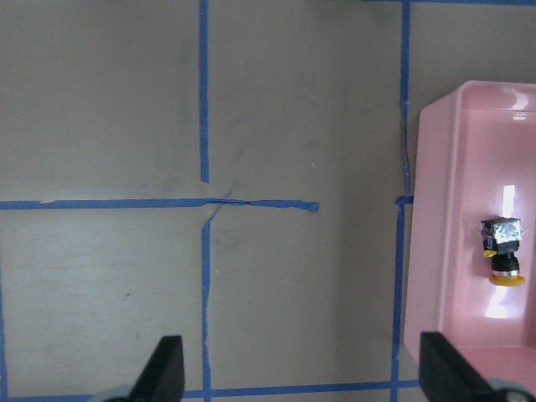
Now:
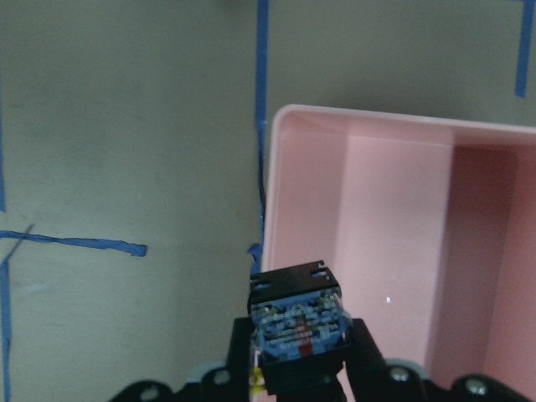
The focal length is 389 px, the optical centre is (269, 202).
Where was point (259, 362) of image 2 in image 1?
moved
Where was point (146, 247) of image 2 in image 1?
[318, 204]
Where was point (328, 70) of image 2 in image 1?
[453, 62]
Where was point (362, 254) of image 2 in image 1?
[480, 200]
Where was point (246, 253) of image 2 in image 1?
[394, 204]
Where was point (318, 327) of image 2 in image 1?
moved
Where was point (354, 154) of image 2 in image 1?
[473, 124]
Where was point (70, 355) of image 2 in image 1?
[258, 296]
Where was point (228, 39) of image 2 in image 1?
[379, 42]
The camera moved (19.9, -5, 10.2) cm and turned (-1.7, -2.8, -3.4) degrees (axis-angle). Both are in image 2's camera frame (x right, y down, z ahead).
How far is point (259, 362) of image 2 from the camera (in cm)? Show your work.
Same point in image 1: it moved, so can't triangulate
Depth by eye ≈ 14.2 cm
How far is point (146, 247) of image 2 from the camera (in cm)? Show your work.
Same point in image 1: (318, 204)
Lens distortion: small
Without the rotation = (318, 204) rotated by (1.7, 2.8, 3.4) degrees = (338, 196)
Disparity in x = 338 − 146 = 192 px
Pixels from centre = 338 − 269 = 69 px
Depth = (focal length × move right − pixels from centre × move ahead) ÷ disparity = (389 × 19.9 − 69 × 10.2) ÷ 192 = (7741.1 − 703.8) ÷ 192 = 7037.3 ÷ 192 = 36.7 cm
